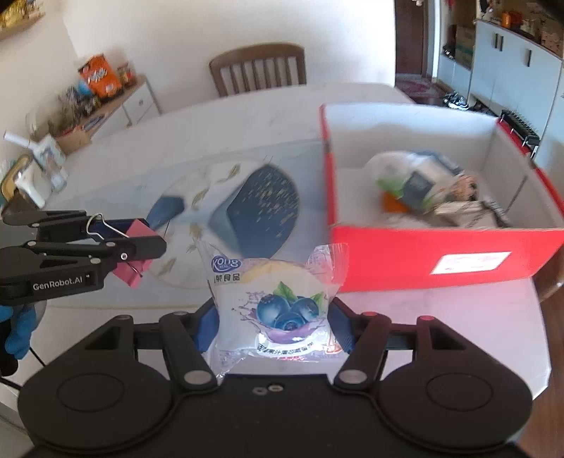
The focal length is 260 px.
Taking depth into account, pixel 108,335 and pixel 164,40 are 1232 mm apart.
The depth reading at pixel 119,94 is 832 mm.
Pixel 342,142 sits 305 mm from the camera.
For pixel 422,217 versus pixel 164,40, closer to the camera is pixel 422,217.
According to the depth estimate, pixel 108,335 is 71 mm from the camera.
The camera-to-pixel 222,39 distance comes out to 842 mm.
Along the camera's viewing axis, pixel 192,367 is 58 mm out.
